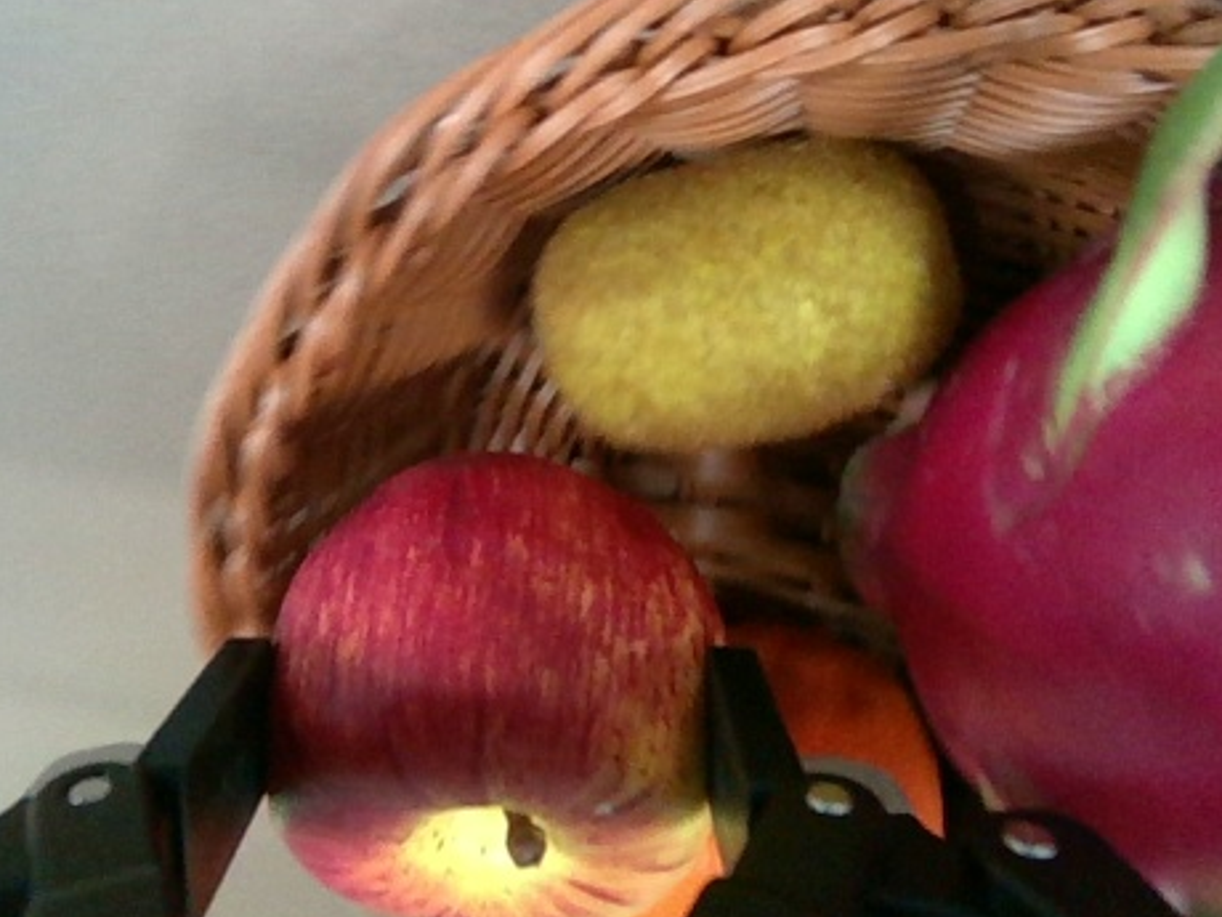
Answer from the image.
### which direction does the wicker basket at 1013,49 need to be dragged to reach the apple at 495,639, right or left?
Left

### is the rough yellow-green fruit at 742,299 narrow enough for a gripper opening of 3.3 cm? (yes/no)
No

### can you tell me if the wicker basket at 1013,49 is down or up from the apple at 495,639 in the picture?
Up

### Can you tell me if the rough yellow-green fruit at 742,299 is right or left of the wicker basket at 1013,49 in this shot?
Left

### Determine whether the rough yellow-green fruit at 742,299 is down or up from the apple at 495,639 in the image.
Up

